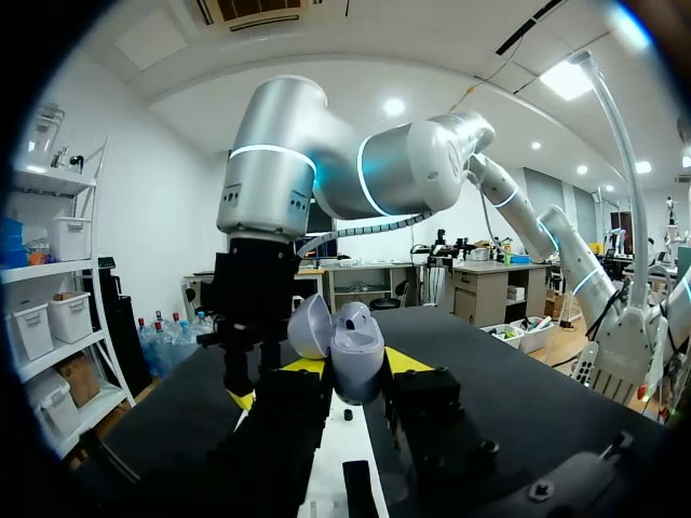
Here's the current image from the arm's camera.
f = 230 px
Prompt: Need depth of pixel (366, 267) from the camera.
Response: 7.9 ft.

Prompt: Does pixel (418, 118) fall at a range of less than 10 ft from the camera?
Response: Yep.

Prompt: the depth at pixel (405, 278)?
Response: 8.6 ft.

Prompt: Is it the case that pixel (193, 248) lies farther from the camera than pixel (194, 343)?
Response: Yep.

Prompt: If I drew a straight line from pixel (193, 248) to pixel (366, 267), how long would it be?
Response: 7.1 ft.

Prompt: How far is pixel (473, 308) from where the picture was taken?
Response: 5.5 ft.

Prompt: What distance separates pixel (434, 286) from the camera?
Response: 8.2 ft.

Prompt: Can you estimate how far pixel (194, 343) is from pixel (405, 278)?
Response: 7.4 ft.

